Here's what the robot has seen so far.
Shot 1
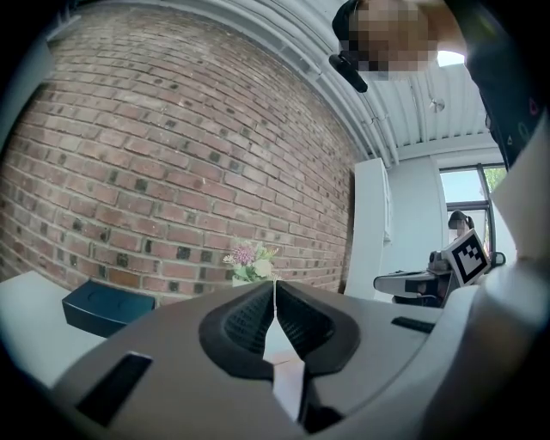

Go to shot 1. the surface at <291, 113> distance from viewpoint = 721 millimetres.
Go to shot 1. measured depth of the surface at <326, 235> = 865 millimetres.
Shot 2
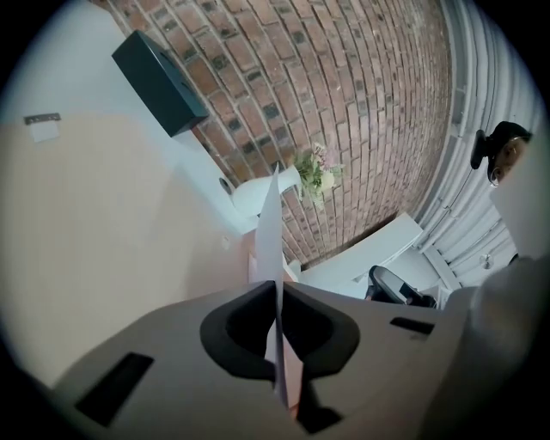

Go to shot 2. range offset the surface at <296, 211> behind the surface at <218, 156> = 274 millimetres.
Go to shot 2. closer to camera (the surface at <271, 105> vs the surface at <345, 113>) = The surface at <271, 105>.
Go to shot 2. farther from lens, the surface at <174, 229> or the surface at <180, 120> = The surface at <180, 120>.
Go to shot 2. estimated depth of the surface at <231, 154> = 395 millimetres.
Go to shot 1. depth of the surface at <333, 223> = 931 millimetres.
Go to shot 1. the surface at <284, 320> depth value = 84 millimetres.
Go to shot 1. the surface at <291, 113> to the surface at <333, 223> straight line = 829 millimetres.
